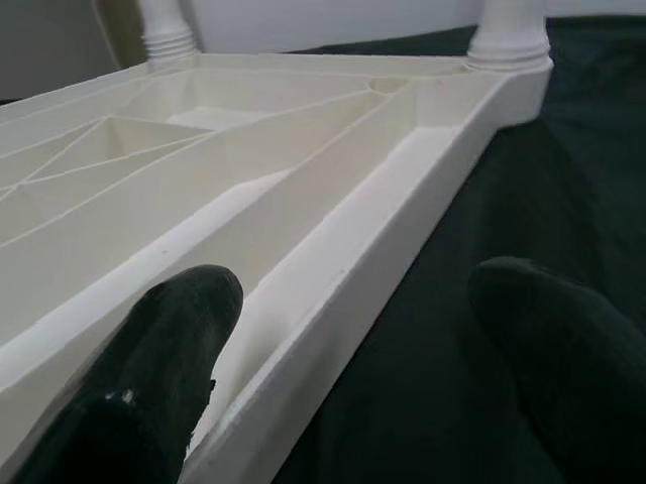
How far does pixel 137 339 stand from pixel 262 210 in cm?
10.2

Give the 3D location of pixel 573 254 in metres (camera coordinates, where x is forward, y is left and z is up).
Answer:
(0.160, -0.099, -0.007)

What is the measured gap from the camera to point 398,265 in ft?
0.50

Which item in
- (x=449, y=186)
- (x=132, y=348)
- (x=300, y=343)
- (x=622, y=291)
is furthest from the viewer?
(x=449, y=186)

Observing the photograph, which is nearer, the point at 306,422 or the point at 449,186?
the point at 306,422

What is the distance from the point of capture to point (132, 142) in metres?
0.27

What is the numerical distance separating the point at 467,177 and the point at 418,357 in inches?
4.52

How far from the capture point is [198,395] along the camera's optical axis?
7.5 cm

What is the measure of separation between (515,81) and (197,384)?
0.834ft

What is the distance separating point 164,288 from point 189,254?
0.06 metres

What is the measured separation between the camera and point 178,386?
0.217ft

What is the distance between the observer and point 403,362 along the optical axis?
13.3 cm

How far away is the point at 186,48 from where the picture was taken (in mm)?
448

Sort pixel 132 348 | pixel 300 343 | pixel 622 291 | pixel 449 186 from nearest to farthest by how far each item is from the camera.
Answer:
pixel 132 348, pixel 300 343, pixel 622 291, pixel 449 186

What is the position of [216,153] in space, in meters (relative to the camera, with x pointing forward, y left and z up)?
(0.232, 0.061, 0.047)

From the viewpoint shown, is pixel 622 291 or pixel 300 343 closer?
pixel 300 343

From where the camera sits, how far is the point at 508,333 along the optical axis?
0.09 meters

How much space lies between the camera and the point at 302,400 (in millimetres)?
109

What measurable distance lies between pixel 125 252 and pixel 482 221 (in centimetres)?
16.6

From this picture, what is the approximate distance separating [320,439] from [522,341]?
0.220ft

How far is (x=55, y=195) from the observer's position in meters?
0.20

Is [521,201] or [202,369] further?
[521,201]

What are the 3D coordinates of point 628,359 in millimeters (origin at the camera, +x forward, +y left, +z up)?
(61, -46, -19)
